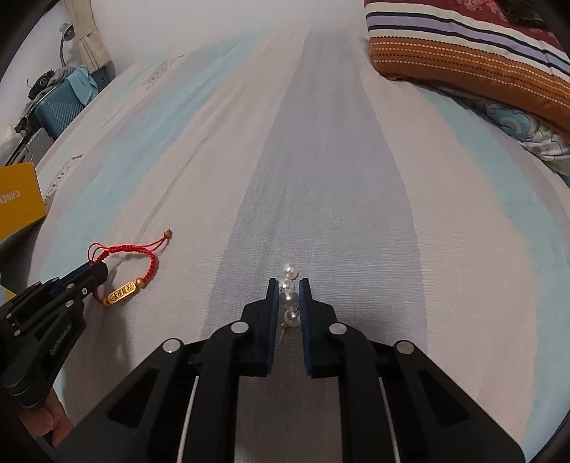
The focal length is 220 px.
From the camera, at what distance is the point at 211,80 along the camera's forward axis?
0.403m

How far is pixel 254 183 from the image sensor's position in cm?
19.8

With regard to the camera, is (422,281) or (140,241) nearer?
(422,281)

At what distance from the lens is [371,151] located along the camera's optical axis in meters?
0.222

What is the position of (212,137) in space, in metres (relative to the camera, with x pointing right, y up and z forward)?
(-0.103, 0.124, 0.256)

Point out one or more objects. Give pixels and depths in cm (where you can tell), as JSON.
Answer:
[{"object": "bracelet", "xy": [151, 261]}, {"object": "sheet", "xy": [338, 177], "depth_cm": 19.8}]

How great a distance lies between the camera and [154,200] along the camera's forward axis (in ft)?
0.644

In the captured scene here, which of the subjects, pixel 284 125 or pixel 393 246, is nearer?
pixel 393 246

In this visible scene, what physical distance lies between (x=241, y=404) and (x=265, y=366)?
0.242 feet

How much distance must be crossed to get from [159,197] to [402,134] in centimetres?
30.5

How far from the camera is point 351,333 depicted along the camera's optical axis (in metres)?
0.071

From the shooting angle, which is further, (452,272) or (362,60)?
(362,60)

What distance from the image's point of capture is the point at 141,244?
0.540 feet

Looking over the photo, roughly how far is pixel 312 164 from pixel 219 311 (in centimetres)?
15.9

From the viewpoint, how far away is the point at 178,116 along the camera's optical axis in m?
0.312

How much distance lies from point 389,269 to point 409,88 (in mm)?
448

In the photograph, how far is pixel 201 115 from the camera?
30.2cm

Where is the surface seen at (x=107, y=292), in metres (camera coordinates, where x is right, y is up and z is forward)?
(-0.162, -0.053, 0.138)
